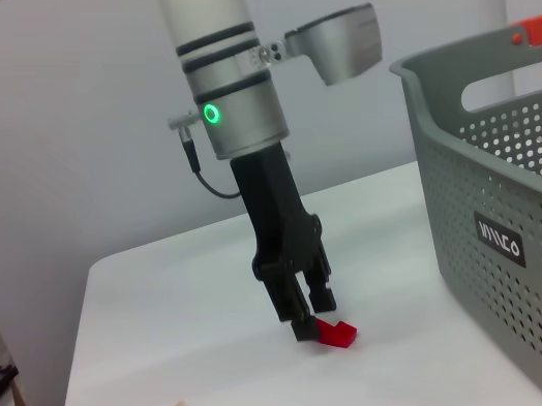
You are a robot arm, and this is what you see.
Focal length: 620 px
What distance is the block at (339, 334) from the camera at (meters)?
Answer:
0.493 meters
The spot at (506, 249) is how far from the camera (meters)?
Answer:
0.376 meters
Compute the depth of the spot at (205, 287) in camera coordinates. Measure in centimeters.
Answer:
64.3 centimeters
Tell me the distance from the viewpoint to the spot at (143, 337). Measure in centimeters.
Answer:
58.6 centimeters
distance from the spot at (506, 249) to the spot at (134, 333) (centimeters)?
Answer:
36.0 centimeters
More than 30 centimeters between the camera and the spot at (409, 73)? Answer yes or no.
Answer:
yes
